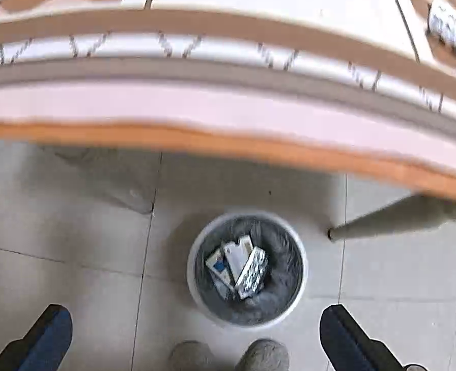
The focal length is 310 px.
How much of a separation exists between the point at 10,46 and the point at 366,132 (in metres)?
0.26

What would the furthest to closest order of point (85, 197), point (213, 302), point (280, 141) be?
point (85, 197), point (213, 302), point (280, 141)

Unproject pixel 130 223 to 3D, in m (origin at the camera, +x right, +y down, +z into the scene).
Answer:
(-0.273, 0.105, 0.849)

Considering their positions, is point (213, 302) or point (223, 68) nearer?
point (223, 68)

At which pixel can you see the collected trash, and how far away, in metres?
[237, 265], 0.738 metres

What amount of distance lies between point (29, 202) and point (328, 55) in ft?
3.07

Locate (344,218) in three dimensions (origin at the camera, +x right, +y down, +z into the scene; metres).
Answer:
(0.364, 0.095, 0.925)

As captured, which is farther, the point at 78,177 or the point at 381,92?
the point at 78,177

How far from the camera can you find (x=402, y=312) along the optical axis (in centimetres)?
86.7

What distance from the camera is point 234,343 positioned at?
79.1cm

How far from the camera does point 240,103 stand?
0.592 feet

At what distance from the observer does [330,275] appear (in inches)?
34.38

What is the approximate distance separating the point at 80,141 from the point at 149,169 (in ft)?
2.42

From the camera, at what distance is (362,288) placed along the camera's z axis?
2.863 feet

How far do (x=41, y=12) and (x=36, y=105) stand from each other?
0.10 meters

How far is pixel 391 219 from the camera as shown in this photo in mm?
577

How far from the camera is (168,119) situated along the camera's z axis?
0.17m

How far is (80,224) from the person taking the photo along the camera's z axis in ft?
2.72
